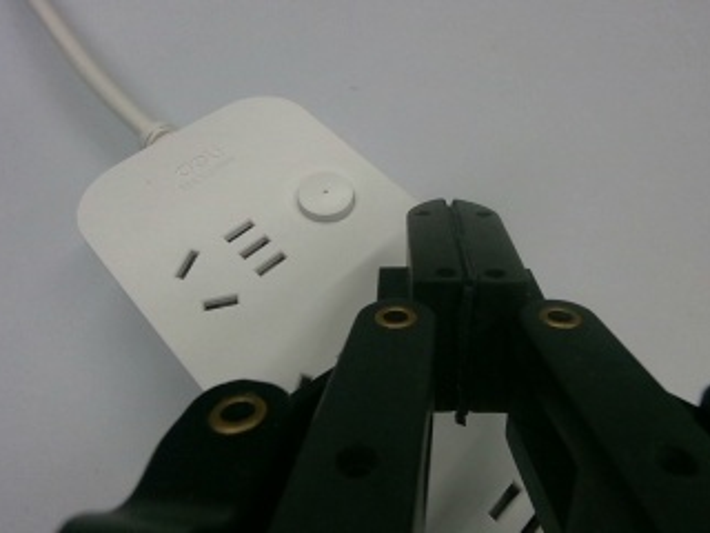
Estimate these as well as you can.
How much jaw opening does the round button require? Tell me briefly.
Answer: Maybe 1.4 cm.
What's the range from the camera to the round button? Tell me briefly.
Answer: Approximately 12.3 cm.
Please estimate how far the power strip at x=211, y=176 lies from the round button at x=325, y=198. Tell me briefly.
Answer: roughly 3.1 cm
